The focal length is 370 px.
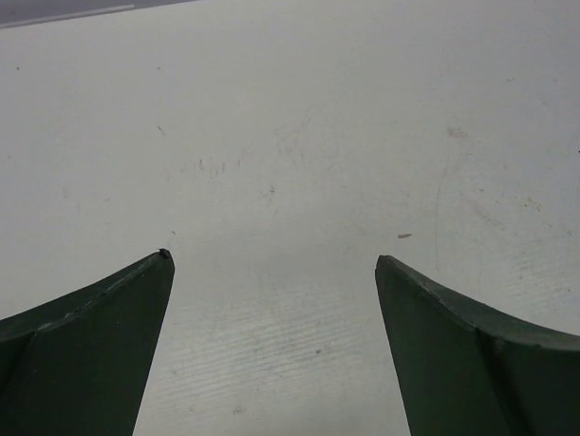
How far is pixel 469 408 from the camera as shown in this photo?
7.5cm

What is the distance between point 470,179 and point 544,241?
0.268 ft

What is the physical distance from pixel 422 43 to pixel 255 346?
0.376 meters

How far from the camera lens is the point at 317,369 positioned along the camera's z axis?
0.912 ft

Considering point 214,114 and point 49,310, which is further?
point 214,114

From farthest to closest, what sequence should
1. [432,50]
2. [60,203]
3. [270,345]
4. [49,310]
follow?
[432,50] > [60,203] > [270,345] > [49,310]

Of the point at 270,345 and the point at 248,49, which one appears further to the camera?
the point at 248,49

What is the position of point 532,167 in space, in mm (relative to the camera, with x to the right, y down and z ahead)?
(231, -48, 356)

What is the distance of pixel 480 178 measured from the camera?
0.351 meters

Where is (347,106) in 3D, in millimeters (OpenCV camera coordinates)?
(59, -114, 385)

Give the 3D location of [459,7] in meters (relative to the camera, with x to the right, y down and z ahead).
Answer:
(0.208, -0.258, 0.456)

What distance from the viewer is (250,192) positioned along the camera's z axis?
1.120ft

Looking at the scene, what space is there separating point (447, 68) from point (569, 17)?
18.1 cm

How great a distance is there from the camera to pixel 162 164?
1.159 ft

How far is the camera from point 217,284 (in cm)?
30.4

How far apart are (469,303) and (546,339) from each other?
26 millimetres

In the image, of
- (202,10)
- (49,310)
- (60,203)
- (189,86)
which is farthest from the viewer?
(202,10)

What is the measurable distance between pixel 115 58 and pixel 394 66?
0.312 m

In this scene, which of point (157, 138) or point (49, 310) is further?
point (157, 138)

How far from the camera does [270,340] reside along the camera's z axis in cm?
28.6

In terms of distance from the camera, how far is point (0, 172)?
0.347 metres

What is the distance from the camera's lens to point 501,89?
39.8 centimetres

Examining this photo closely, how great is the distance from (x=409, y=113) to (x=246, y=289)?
0.241 m
